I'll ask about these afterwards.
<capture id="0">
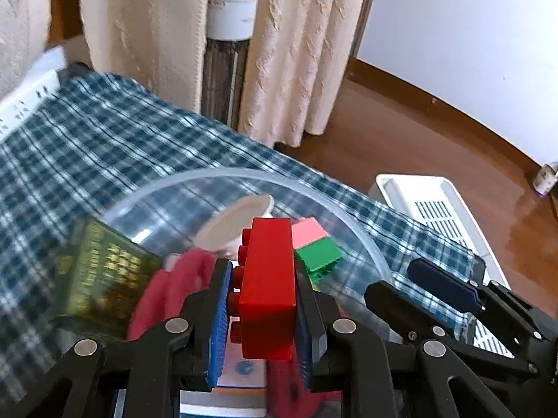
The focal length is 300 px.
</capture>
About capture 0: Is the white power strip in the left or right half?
left
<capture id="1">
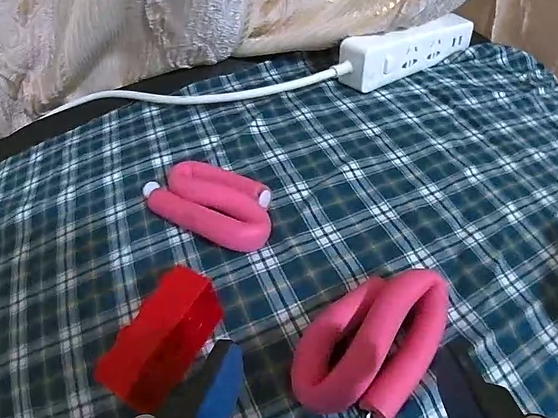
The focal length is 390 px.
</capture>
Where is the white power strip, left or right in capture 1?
right
